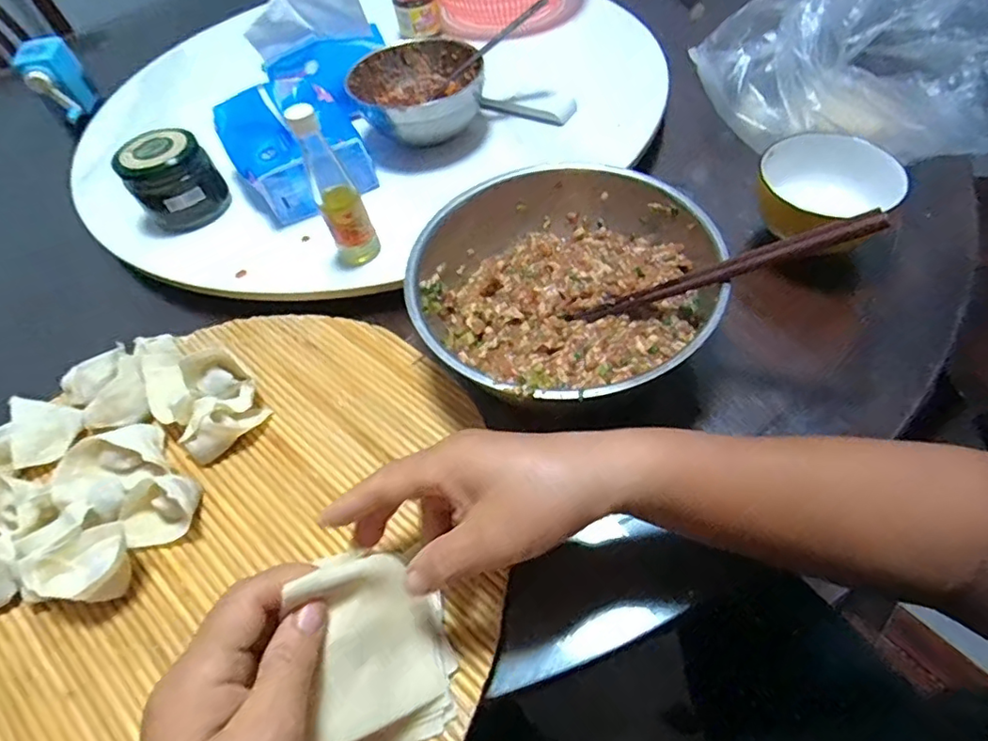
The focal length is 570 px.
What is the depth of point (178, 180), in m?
0.498
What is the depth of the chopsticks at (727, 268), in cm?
38.9
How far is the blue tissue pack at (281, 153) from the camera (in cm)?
55.1
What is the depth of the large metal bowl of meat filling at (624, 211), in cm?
42.7
